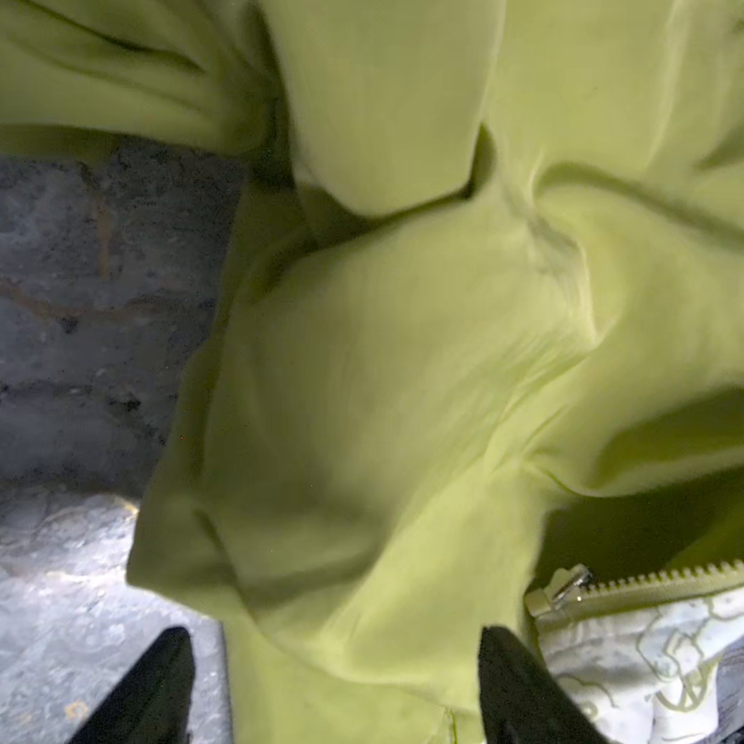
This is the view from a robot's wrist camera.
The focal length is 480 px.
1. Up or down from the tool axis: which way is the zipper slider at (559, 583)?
down
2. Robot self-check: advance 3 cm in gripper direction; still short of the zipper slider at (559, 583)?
yes
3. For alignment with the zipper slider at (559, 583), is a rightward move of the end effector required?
yes
